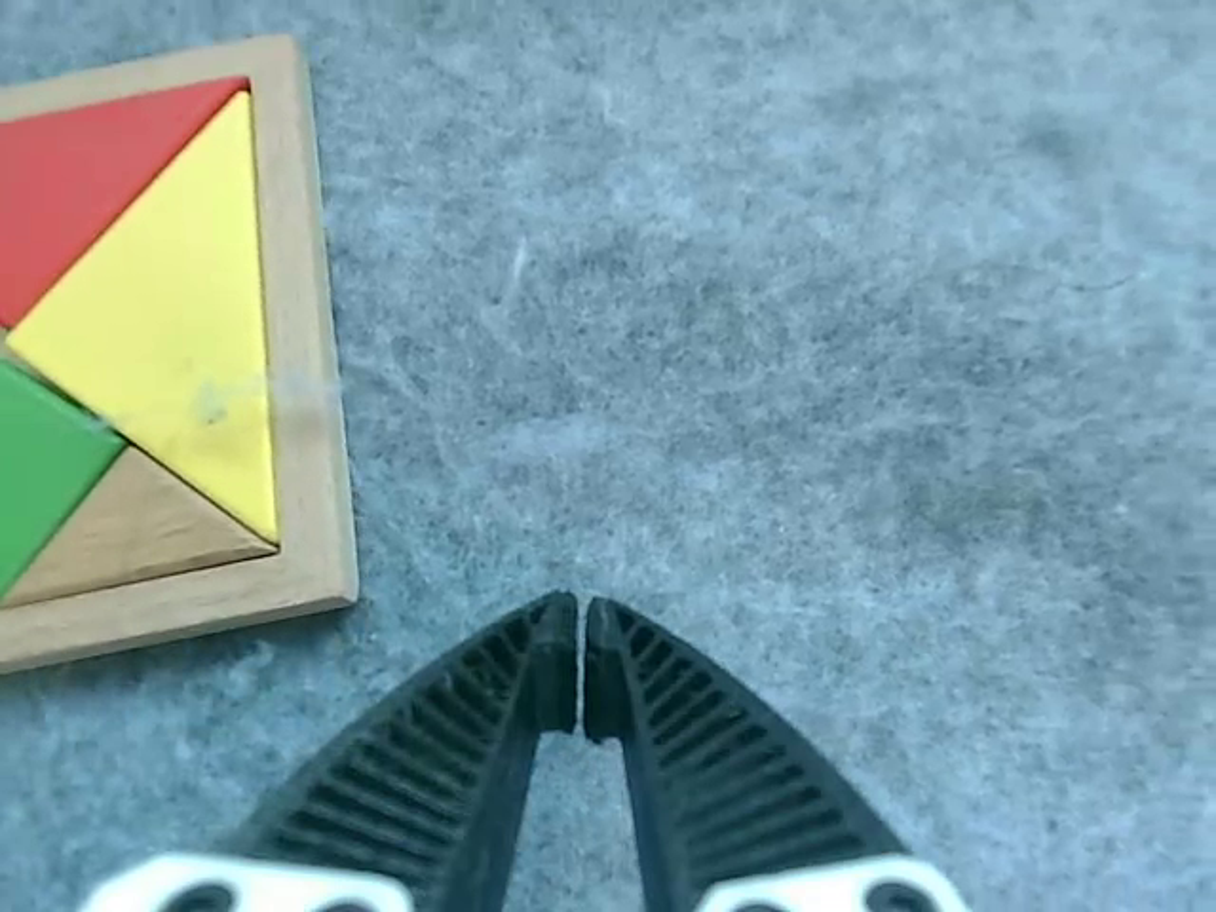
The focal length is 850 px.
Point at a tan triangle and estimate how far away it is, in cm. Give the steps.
Location: (141, 527)
Edges: (114, 461), (138, 581)
Size in pixels = √((138 - 114)² + (581 - 461)²) = 122 px
Physical size ≈ 2.2 cm
Depth = focal length · physical size / size in pixels = 850 · 2.2 / 122 = 15.3 cm
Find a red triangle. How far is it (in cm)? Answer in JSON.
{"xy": [78, 166], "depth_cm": 16.9}
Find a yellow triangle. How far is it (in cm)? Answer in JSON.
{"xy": [149, 333], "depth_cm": 15.8}
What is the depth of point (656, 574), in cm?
14.9
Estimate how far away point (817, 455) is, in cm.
15.2
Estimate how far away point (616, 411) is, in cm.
15.6
